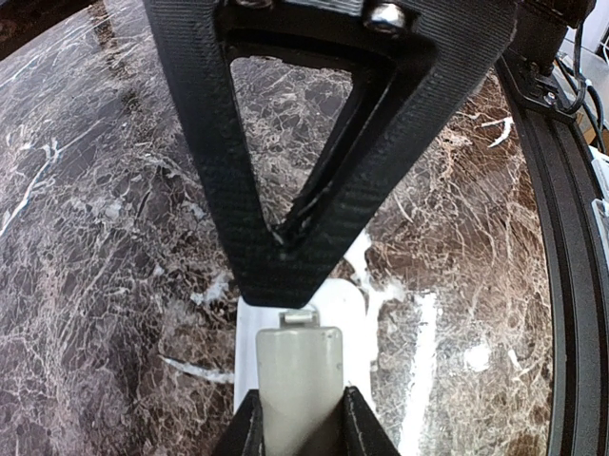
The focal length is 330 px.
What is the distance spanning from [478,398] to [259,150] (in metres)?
0.172

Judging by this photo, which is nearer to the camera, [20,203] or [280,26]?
[280,26]

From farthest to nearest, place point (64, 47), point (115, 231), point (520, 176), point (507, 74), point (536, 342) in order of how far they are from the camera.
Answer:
point (64, 47), point (507, 74), point (520, 176), point (115, 231), point (536, 342)

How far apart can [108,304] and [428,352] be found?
147 millimetres

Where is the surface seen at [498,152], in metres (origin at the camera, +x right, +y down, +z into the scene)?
(0.138, -0.053, 0.190)

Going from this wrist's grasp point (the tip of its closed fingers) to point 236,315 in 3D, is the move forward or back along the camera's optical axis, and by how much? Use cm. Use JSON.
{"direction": "forward", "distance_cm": 4.2}

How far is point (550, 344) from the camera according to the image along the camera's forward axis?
122 mm

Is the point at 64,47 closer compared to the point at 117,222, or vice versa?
the point at 117,222

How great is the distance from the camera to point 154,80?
23.4cm

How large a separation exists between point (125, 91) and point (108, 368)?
21.4cm

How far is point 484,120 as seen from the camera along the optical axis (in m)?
0.208

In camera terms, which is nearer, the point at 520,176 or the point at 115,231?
the point at 115,231

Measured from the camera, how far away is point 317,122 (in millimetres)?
200

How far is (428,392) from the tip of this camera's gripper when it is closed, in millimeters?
59

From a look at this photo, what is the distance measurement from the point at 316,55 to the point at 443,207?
0.423ft

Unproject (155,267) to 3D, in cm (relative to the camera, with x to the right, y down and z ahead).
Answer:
(-6.8, 1.8, 14.6)

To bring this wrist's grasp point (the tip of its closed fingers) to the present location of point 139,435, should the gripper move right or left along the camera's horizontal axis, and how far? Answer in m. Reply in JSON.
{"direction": "left", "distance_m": 0.067}

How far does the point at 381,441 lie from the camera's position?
62 mm

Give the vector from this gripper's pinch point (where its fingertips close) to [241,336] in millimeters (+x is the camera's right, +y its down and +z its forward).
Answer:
(-24, -12, 30)

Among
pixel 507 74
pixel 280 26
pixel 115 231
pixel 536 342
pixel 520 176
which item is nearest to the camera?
pixel 280 26

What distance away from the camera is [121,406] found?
11.1cm

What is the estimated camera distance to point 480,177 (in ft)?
0.582

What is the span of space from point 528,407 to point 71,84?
419mm

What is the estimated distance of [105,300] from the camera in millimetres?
136

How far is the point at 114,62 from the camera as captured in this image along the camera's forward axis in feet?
0.854

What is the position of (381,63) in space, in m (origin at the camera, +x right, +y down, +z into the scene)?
(0.018, -0.035, 0.061)

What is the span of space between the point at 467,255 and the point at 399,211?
43 mm
